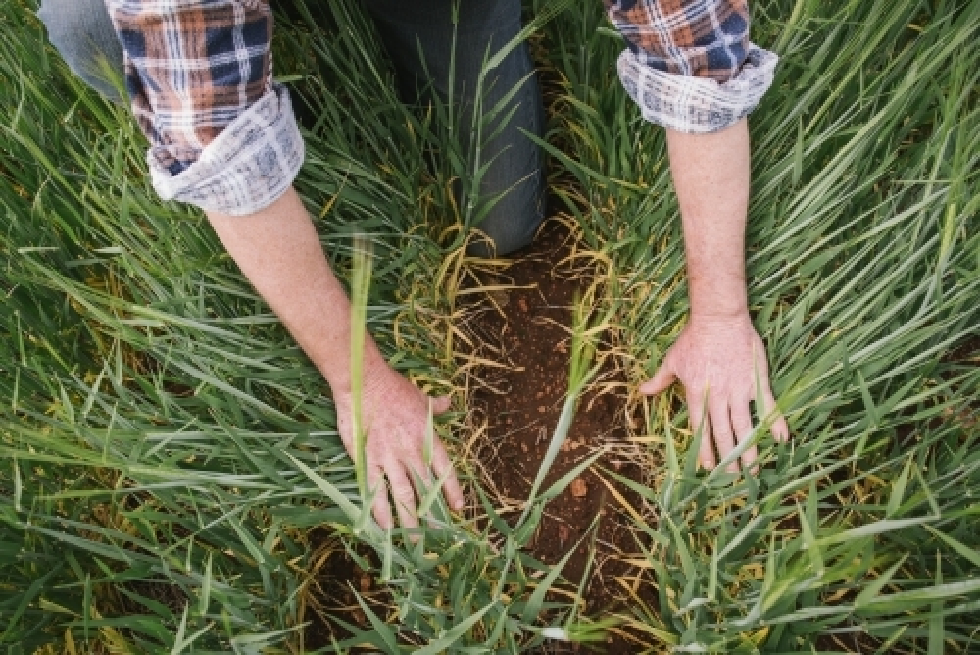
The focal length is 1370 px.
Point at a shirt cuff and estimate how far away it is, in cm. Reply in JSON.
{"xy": [696, 93], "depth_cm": 128.3}
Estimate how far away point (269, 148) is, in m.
1.233
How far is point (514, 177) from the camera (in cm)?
171.1
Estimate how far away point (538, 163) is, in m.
1.736
